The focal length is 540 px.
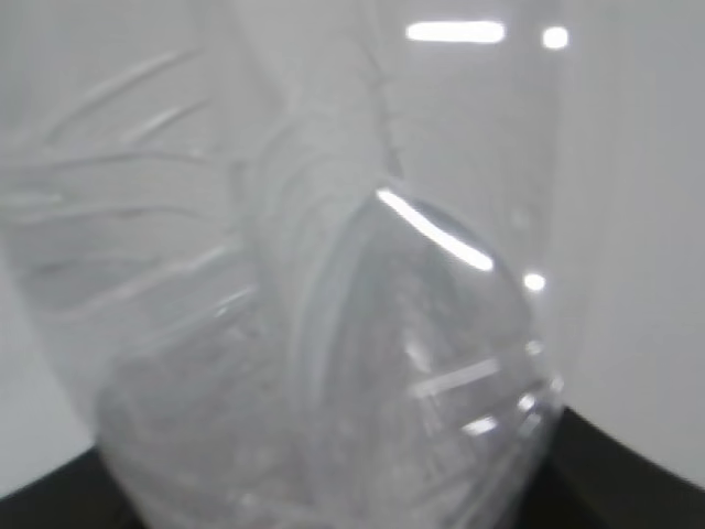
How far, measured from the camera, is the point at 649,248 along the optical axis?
0.928 ft

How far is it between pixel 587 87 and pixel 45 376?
0.362m

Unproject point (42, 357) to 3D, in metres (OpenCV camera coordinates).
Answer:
(-0.191, 0.069, 0.333)

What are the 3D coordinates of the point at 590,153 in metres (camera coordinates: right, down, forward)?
(0.131, -0.050, 0.301)

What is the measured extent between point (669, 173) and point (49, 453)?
38.4 centimetres

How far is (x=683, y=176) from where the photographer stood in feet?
0.948

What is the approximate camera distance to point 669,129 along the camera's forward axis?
0.297 meters

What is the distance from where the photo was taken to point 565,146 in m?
0.305

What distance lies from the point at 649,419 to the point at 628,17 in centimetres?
22.3

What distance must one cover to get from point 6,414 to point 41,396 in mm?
20

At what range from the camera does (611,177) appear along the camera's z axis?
29.5 centimetres

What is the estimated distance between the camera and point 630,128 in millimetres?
300

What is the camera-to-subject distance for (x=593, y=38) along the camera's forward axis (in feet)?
1.042

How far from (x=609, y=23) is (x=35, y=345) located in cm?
39.3

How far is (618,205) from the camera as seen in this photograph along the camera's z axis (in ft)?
0.955

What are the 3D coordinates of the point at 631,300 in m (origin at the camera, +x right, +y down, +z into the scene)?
(0.141, 0.028, 0.277)

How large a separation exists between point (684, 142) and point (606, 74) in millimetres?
57

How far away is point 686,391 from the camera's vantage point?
10.43 inches
